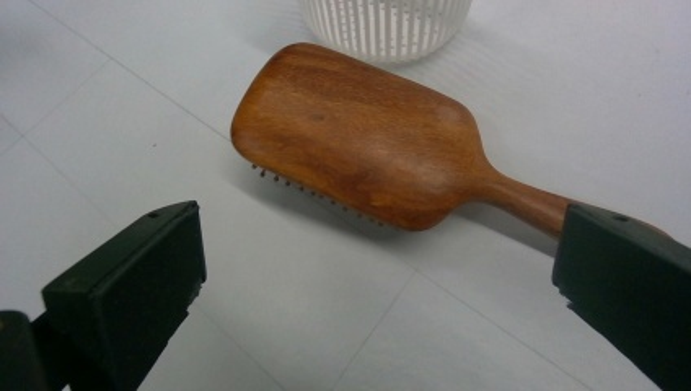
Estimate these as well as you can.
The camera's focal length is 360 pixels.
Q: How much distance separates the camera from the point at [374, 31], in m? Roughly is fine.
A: 0.22 meters
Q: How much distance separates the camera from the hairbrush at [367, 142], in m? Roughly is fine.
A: 0.18 meters
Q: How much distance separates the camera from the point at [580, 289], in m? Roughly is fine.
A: 0.08 meters
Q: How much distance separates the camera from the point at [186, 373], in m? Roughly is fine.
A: 0.19 meters
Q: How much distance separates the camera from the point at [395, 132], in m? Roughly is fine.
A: 0.18 meters
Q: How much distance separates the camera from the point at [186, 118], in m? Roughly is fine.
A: 0.26 meters
